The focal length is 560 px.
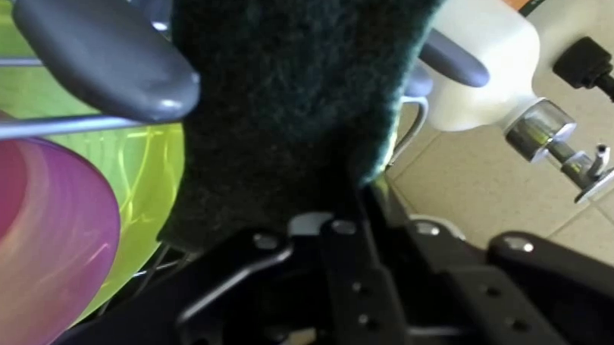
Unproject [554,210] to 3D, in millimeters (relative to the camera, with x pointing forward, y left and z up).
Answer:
(416, -173, -26)

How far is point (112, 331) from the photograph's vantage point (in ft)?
0.297

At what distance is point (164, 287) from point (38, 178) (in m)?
0.150

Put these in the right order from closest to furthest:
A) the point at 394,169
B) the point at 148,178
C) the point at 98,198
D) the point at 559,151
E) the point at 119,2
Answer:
1. the point at 119,2
2. the point at 98,198
3. the point at 148,178
4. the point at 559,151
5. the point at 394,169

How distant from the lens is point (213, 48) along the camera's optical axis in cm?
14.9

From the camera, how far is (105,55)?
132 millimetres

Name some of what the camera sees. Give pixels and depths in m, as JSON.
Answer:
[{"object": "white pump bottle", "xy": [488, 63], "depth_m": 0.297}, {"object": "yellow-green plate", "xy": [148, 177], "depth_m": 0.284}, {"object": "sponge", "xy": [306, 42], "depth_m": 0.140}]

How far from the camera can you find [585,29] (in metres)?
0.353

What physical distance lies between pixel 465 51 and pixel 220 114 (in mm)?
166

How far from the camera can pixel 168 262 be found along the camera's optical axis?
1.504 ft

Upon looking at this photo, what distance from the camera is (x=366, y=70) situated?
14.2 centimetres

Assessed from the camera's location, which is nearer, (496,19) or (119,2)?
(119,2)

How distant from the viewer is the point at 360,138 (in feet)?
0.503

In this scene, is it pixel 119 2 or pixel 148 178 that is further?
pixel 148 178

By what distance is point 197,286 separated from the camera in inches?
4.08

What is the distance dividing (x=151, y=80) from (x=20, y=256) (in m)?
0.150

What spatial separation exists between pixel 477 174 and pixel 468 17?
0.168m

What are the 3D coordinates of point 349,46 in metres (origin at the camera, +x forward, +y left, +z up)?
(0.140, -0.010, 0.032)
